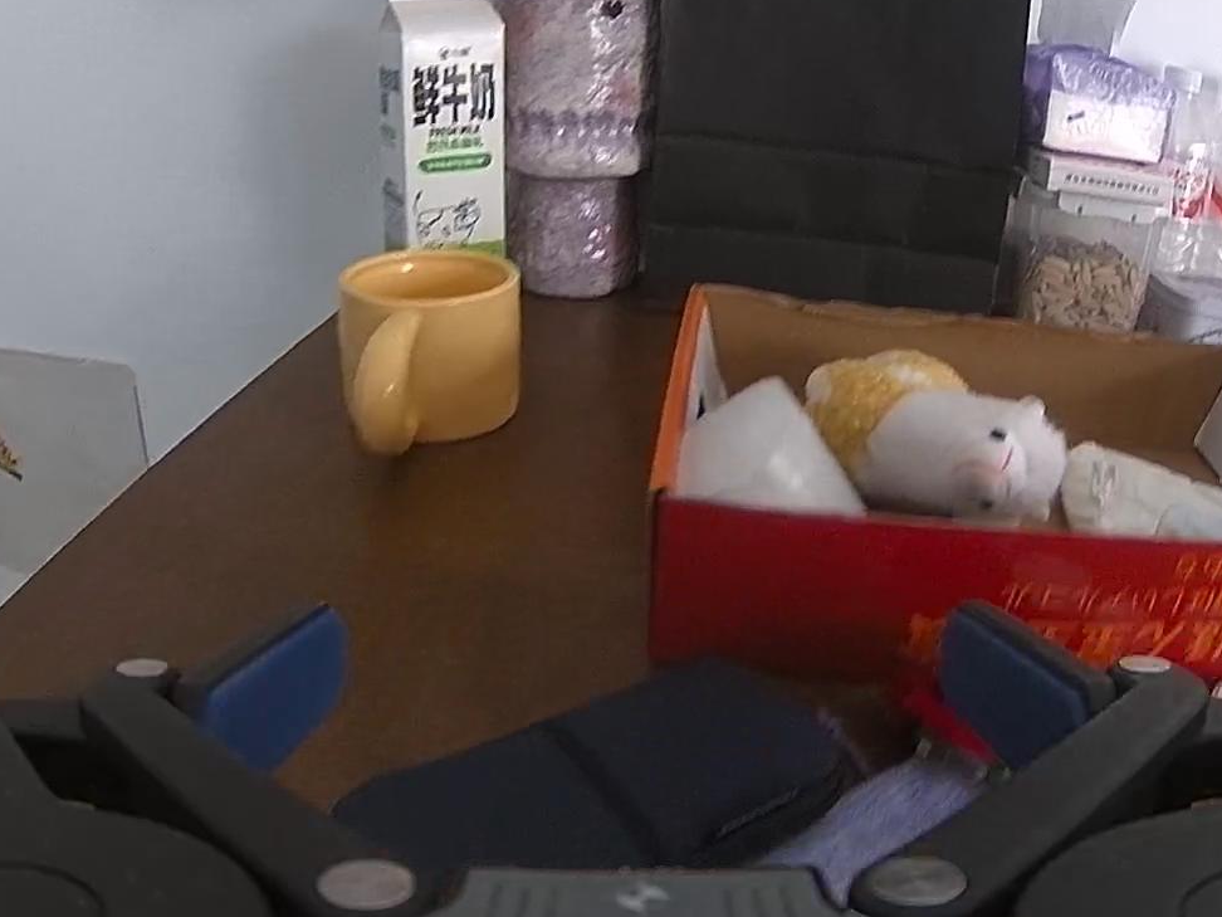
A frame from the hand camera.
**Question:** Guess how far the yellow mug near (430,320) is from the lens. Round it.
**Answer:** 44 cm.

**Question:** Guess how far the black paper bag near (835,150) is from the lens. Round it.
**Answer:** 63 cm.

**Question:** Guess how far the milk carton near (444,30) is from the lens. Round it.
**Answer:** 58 cm.

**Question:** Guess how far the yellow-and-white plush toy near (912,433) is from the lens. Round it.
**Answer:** 36 cm.

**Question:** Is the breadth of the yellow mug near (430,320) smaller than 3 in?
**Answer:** No.

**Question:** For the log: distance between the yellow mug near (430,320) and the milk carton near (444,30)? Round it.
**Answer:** 25 cm.

